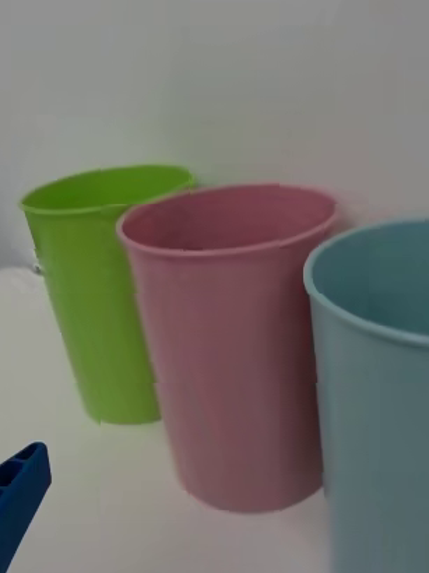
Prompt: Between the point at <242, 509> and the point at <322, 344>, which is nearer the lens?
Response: the point at <322, 344>

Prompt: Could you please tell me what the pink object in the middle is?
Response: It is a pink plastic cup or bin with an open top.

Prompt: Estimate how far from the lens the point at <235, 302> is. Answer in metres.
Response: ~0.344 m

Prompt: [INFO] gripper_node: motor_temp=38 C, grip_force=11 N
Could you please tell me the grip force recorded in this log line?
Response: The recorded grip force is 11 N.

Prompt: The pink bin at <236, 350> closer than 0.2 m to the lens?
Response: no

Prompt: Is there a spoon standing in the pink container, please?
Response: No, there is no spoon to be seen in the pink container.

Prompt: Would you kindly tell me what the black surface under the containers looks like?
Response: The surface is actually white, not black.

